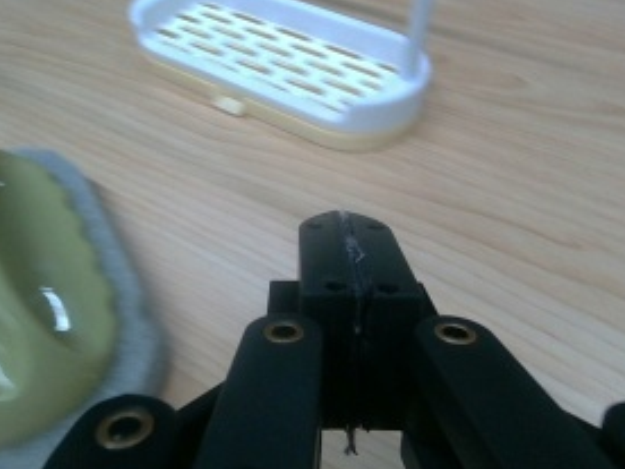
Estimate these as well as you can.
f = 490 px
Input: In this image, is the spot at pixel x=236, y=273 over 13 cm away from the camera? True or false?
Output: True.
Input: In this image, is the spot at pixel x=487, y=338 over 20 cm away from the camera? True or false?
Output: False.
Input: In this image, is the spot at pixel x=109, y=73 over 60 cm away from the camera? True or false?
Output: False.
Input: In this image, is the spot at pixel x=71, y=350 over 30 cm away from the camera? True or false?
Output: False.
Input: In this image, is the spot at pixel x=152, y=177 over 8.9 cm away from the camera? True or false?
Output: True.
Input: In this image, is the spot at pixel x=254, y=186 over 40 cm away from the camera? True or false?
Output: False.
